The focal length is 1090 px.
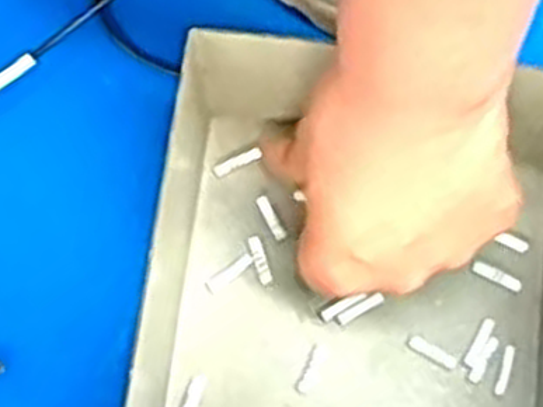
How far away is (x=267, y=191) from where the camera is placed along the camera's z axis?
1.542 feet

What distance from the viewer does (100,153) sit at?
47.8cm

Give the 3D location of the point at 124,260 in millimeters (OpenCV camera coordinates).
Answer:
(-62, 24, 466)

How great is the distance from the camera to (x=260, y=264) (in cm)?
46.0

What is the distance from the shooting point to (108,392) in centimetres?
45.0

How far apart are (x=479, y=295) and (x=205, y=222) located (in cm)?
12.0

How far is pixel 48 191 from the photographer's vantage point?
0.475 meters

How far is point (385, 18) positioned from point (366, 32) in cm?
1.2

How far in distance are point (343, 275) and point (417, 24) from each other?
0.387 ft

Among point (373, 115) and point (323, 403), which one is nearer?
point (373, 115)

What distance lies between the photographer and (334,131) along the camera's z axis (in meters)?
0.362

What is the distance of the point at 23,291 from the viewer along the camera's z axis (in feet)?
1.517

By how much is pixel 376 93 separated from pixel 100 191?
0.180 meters

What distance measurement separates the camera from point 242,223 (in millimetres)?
467

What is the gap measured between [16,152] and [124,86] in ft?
0.179

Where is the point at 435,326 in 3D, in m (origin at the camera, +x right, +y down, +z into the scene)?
(0.068, 0.051, 0.450)

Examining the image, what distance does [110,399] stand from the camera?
45.0 centimetres

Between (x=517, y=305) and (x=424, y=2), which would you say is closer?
(x=424, y=2)

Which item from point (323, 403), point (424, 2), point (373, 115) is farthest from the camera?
point (323, 403)

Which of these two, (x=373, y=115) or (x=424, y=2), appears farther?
(x=373, y=115)

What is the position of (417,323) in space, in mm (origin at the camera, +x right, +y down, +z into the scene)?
(61, 50, 451)

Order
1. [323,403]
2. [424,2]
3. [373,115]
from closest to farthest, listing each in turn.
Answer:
[424,2], [373,115], [323,403]

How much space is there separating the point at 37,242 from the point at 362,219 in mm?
162
